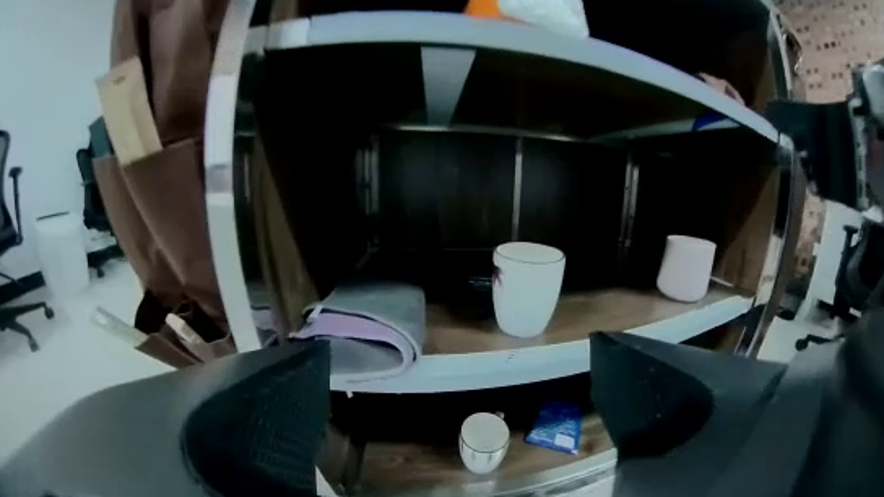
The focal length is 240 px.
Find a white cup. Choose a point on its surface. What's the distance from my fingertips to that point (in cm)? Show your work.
Where the fingertips would meet: at (481, 331), depth ≈ 11.0 cm
White cup: at (528, 286), depth ≈ 23.9 cm
Ahead = object depth − fingertip depth = 23.9 − 11.0 = 12.9 cm
Right of the fingertips ≈ 5.8 cm
Down from the fingertips ≈ 1.5 cm
Distance = √(ahead² + right² + down²) = √(12.9² + 5.8² + 1.5²) = 14.2 cm
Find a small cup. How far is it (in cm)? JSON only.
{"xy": [483, 442], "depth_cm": 28.4}
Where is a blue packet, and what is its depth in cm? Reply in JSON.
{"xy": [556, 424], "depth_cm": 37.6}
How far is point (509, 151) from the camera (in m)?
0.59
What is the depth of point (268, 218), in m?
0.21
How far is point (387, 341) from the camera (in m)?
0.21
